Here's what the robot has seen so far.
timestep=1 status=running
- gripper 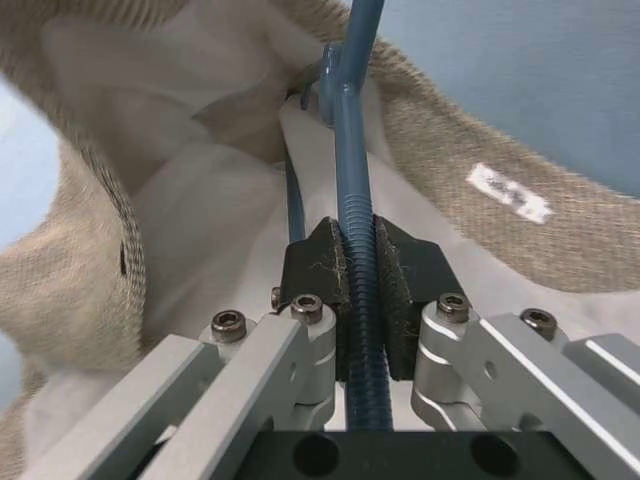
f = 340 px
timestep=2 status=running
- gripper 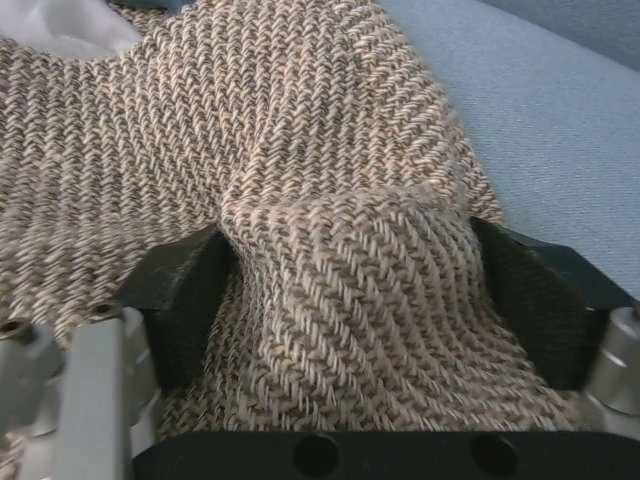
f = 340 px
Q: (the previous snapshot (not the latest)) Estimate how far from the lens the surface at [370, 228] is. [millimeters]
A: 134
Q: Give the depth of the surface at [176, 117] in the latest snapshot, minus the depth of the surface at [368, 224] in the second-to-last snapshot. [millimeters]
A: 26
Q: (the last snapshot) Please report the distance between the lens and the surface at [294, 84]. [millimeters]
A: 147
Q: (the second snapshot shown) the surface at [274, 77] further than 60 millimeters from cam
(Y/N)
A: Y.
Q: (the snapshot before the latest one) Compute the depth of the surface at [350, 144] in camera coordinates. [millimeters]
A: 153
